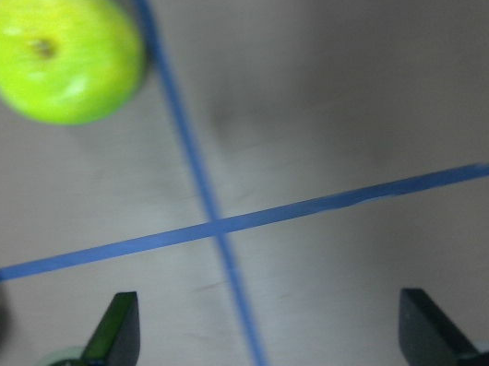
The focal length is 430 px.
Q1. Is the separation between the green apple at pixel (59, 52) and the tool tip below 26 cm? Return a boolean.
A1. True

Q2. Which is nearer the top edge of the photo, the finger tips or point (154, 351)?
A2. The finger tips

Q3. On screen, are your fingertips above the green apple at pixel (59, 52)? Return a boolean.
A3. False

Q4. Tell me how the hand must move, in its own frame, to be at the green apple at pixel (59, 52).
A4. 10.1 cm to the left, then 9.8 cm up, then 6.8 cm forward

